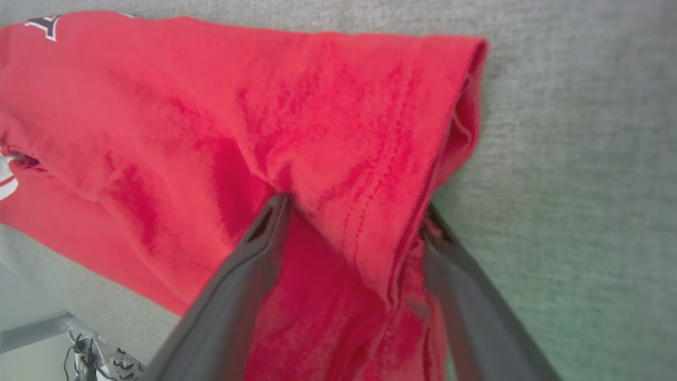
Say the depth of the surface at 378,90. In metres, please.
roughly 0.084 metres
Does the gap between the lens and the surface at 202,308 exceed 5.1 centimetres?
yes
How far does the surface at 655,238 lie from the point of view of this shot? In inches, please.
roughly 2.7 inches
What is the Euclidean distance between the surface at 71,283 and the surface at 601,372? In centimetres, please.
roughly 33.2 centimetres
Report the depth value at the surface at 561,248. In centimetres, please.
roughly 7.9 centimetres
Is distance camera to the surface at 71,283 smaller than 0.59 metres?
yes
